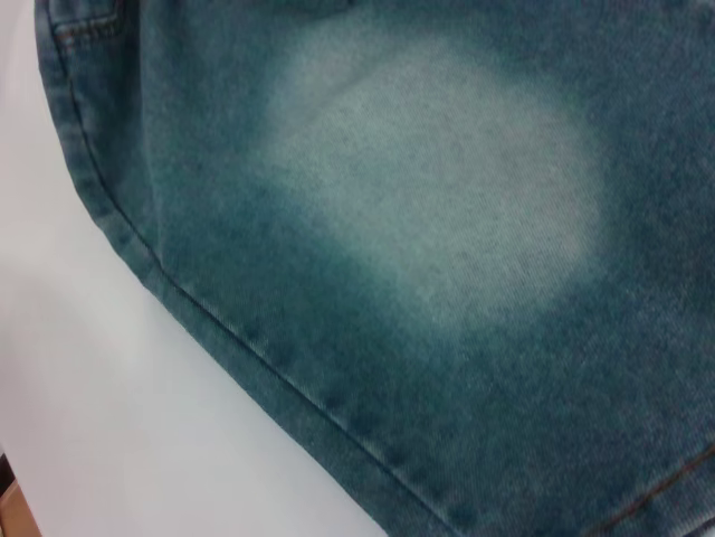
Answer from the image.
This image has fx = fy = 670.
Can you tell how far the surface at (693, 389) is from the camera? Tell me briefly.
190 millimetres.
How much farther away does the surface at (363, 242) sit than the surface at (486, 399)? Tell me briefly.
It's 46 millimetres deeper.
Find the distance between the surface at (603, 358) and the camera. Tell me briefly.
205 millimetres from the camera.
